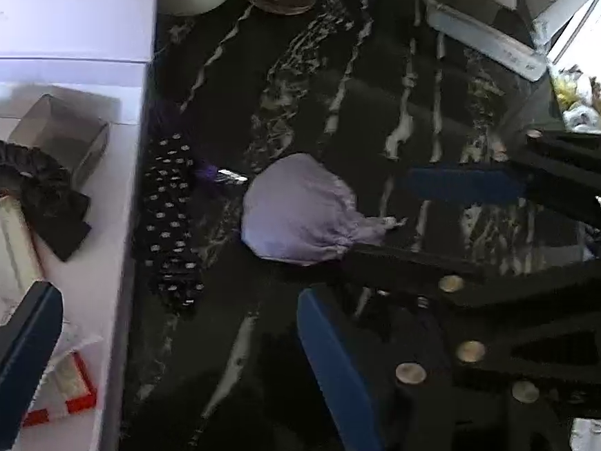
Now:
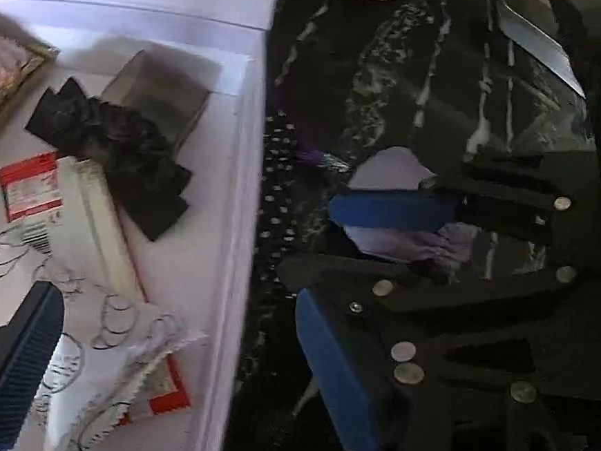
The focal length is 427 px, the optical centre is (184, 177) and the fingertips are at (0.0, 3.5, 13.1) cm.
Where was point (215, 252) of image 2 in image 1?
[116, 267]
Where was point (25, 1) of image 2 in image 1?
out of view
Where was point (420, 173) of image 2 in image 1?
[319, 177]
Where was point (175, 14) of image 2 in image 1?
[69, 59]
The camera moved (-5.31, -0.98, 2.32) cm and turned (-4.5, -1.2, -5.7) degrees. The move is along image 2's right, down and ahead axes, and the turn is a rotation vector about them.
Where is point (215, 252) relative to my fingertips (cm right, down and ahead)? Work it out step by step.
Match in image 1: (116, 267)
Lens distortion: small
Corrected for the turn = (116, 267) rotated by (4.5, 1.2, 5.7) degrees = (119, 226)
Disparity in x = 119 - 215 = -96 px
Pixels from centre = 119 - 184 = -65 px
Depth = (focal length * move right - pixels from centre * move ahead) / disparity = (427 * (-5.31) - (-65) * 2.32) / (-96) = (-2267.37 - (-150.8)) / (-96) = -2116.57 / (-96) = 22.0 cm
Right of the camera = (x - centre x) * depth / focal length = (215 - 184) * 22.0 / 427 = 1.6 cm
Down from the camera = (y - centre y) * depth / focal length = (252 - 177) * 22.0 / 427 = 3.9 cm
From the fingertips = (right, down, depth) - fingertips = (1.6, 3.9, 22.0) - (0.0, 3.5, 13.1) = (1.6, 0.4, 8.9) cm
Is that point where the fingertips would close? no
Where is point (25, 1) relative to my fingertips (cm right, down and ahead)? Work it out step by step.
Match in image 1: out of view, so can't triangulate
Estimated depth: about 23.2 cm
Right of the camera: about -9.7 cm
Down from the camera: about -10.8 cm
From the fingertips = (right, down, depth) - fingertips = (-9.7, -10.8, 23.2) - (0.0, 3.5, 13.1) = (-9.7, -14.3, 10.1) cm
Is that point where the fingertips would close? no
